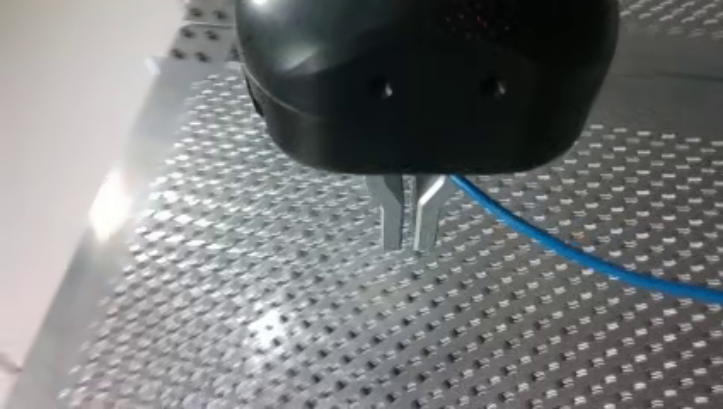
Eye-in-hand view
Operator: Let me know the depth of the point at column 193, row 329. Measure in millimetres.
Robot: 433 millimetres from the camera.
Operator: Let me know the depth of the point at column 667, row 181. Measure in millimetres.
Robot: That's 436 millimetres.
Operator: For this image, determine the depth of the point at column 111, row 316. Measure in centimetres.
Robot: The point at column 111, row 316 sits about 44.8 centimetres away.
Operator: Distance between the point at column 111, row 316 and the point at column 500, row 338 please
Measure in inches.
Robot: I'd say 12.8 inches.
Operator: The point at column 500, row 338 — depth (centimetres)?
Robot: Looks like 39.6 centimetres.
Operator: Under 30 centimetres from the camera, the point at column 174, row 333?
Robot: no
